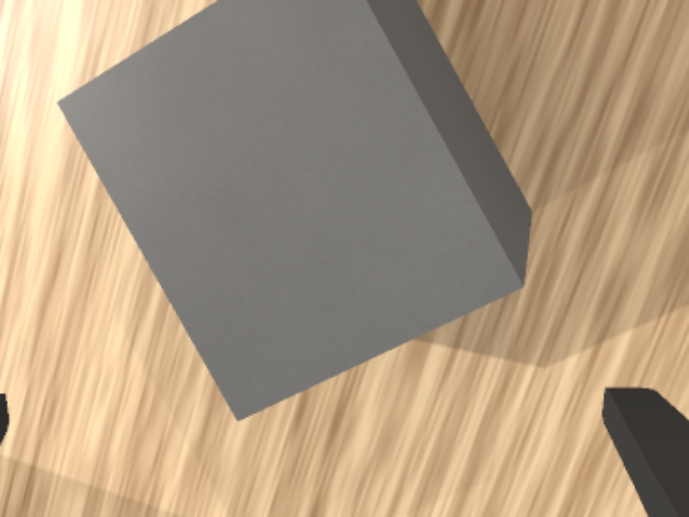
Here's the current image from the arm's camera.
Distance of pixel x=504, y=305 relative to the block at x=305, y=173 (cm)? 8.6 cm
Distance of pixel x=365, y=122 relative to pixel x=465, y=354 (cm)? 9.4 cm
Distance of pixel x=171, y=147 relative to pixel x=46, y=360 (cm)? 11.6 cm
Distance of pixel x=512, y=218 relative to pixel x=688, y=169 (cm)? 5.3 cm
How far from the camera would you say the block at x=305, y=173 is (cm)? 18.1 cm
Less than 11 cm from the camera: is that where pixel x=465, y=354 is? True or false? false
